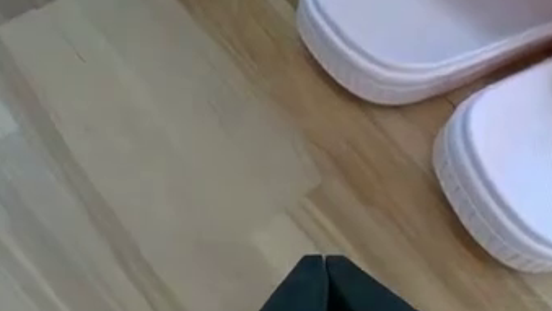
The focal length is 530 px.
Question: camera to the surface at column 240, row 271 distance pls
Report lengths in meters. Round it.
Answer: 0.20 m

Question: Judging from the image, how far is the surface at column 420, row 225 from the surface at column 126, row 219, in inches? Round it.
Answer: 5 in

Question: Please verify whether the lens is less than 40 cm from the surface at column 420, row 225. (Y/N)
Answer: Y

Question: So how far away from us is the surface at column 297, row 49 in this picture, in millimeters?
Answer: 249 mm

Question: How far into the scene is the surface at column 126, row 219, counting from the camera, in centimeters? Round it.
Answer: 20 cm

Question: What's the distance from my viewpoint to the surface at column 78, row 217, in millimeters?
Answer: 198 mm

